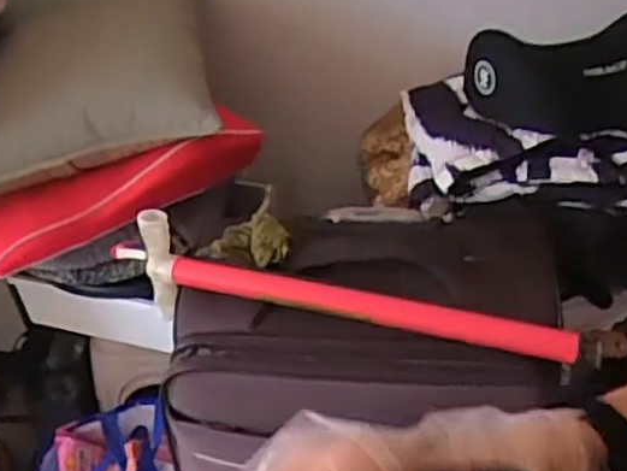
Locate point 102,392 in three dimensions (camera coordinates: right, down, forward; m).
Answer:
(-0.363, 0.268, 1.298)

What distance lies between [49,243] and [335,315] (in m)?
0.436

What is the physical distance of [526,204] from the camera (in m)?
1.022

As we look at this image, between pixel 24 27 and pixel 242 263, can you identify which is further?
pixel 24 27

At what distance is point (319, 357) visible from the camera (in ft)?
2.868

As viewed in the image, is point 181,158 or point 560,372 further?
point 181,158

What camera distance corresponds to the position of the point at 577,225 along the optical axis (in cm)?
103.1

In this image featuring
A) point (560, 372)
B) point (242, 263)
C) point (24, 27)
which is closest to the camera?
point (560, 372)

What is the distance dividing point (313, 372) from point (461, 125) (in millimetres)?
413

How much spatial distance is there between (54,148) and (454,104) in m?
0.566

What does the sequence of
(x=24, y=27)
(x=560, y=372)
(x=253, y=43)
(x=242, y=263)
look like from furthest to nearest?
(x=24, y=27) → (x=253, y=43) → (x=242, y=263) → (x=560, y=372)

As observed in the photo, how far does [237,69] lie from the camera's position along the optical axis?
1114 mm

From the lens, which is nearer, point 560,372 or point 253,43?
point 560,372

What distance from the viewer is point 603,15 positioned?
1.050m

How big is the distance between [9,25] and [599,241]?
937 mm

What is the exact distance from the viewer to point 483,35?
3.375 ft

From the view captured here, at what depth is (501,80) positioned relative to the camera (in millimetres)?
1082

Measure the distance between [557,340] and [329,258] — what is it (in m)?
0.280

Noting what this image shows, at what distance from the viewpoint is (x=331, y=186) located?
151.4 cm

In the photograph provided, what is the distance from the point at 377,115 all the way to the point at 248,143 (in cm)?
32.5

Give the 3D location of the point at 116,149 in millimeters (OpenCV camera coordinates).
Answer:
(-263, -114, 985)

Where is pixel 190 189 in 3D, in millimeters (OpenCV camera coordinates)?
(-176, -66, 1069)

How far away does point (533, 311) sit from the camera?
93.5 cm
